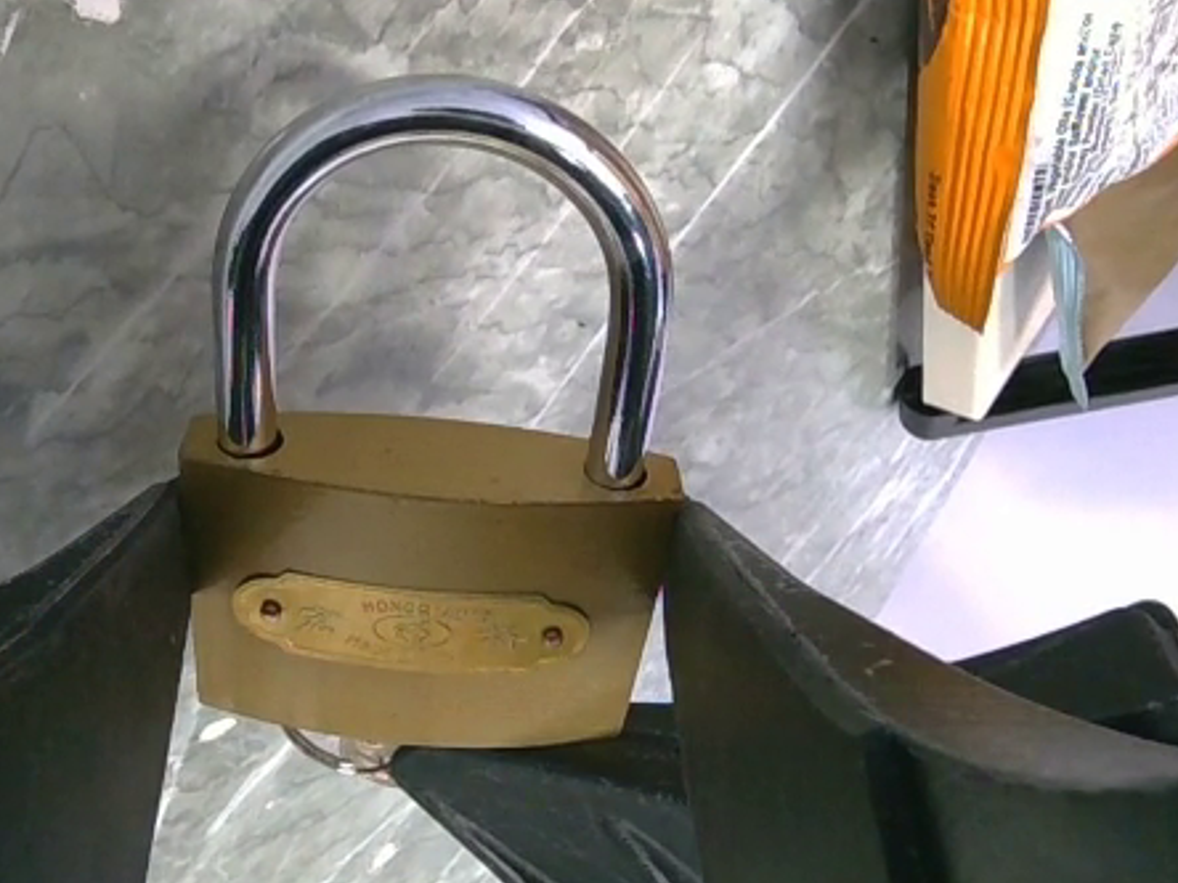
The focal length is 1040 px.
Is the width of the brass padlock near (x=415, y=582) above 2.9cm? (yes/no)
yes
